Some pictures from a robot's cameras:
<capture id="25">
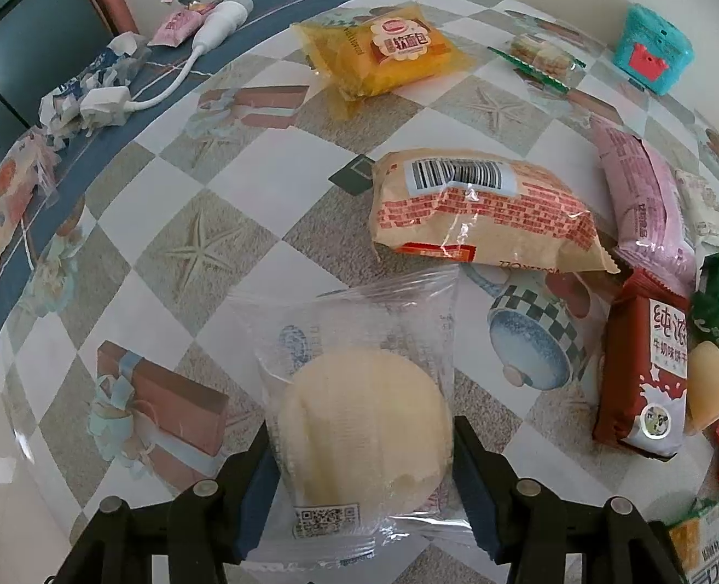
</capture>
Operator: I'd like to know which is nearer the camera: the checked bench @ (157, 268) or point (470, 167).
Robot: point (470, 167)
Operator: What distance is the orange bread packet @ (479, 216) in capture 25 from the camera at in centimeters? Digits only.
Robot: 11.1
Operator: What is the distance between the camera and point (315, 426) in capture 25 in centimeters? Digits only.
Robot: 9.0
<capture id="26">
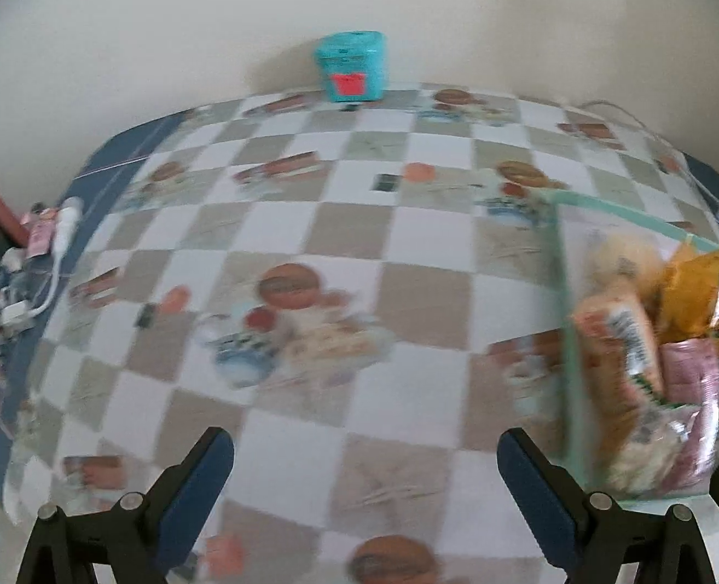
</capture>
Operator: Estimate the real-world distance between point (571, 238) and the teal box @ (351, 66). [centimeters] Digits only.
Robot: 31.2
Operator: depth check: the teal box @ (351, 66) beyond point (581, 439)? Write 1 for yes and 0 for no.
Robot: 1
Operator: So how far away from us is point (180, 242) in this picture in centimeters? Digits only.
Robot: 29.2
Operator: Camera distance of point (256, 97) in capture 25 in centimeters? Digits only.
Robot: 20.0
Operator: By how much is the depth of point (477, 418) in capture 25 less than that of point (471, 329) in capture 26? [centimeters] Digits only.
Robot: 9.2
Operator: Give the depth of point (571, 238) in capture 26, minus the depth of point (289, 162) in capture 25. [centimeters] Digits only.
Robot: 6.2
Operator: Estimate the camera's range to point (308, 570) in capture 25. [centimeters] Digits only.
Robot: 9.7
